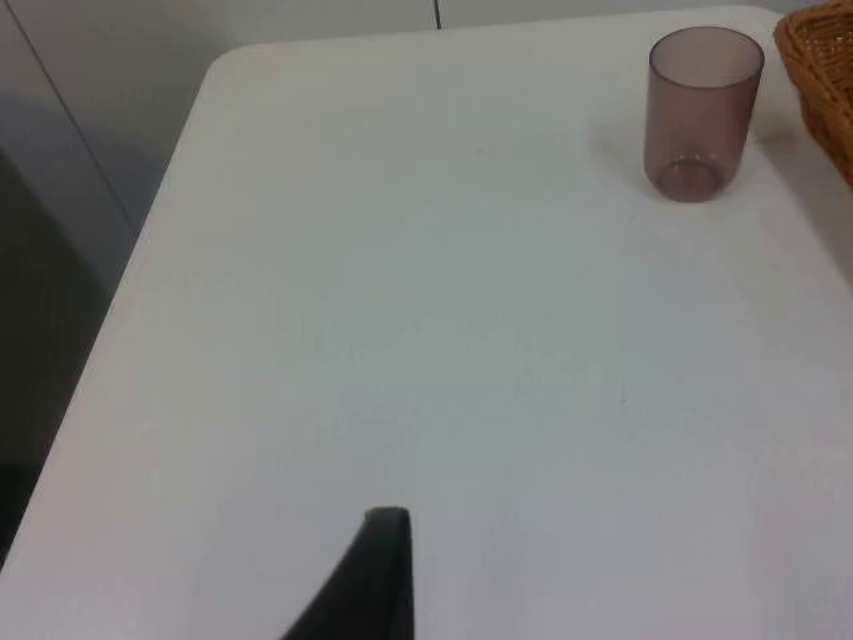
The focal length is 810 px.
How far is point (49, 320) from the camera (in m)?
1.07
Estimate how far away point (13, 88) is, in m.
0.83
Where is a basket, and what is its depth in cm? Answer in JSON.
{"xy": [820, 75], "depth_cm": 53.1}
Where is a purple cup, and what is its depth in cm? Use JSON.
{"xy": [703, 112], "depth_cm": 50.8}
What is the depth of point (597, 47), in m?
0.70
